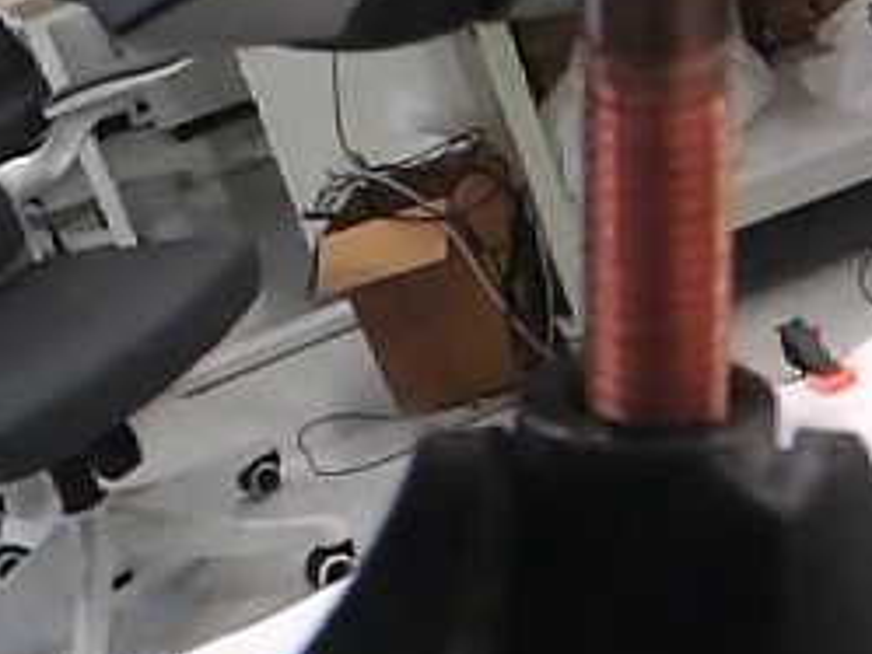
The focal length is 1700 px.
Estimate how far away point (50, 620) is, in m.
2.473
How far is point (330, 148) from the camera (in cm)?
298.8
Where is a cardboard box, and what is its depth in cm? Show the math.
Pixel: (428, 313)
Edge pixels: (402, 197), (463, 401)
Apparent size = √((463 - 402)² + (401 - 197)²) = 213 px
Real size ≈ 34.1 cm
Distance from the camera = focal length × real size / apparent size = 1700 × 34.1 / 213 = 272.2 cm
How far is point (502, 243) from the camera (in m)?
2.695
